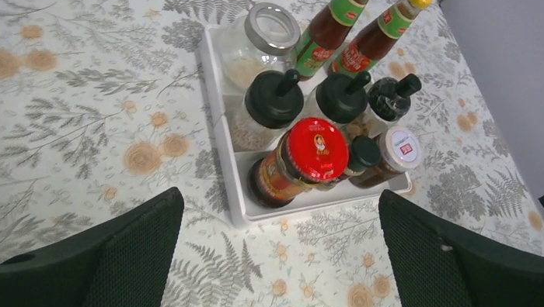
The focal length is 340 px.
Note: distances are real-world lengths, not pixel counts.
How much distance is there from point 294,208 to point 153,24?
31.7cm

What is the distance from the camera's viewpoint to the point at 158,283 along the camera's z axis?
0.402ft

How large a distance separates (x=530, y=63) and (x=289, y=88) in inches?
26.49

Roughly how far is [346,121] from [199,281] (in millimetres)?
251

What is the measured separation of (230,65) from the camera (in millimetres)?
429

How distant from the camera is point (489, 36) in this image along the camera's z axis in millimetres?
774

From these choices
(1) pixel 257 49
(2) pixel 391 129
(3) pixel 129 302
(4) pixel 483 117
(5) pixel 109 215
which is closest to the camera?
(3) pixel 129 302

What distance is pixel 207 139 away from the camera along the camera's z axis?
0.432 meters

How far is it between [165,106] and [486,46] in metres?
0.771

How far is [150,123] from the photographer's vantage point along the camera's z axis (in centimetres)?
41.2

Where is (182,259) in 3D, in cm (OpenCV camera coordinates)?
(-9.7, 11.6, 36.8)

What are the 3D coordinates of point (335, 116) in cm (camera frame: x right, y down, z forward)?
(7.7, -4.4, 40.0)

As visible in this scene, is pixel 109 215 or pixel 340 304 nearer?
pixel 109 215

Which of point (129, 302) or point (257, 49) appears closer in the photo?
point (129, 302)

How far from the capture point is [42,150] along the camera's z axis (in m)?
0.355

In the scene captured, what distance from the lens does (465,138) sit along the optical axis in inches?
25.51

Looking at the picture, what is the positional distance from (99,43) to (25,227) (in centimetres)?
23.1

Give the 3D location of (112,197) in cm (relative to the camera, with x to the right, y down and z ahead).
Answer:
(-17.1, 4.7, 36.4)

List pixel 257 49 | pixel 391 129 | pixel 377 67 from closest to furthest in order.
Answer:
pixel 257 49 < pixel 391 129 < pixel 377 67

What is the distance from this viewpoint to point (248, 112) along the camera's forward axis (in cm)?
36.4

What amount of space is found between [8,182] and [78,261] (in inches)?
13.21

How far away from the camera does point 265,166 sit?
0.373 meters

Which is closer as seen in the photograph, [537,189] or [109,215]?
[109,215]
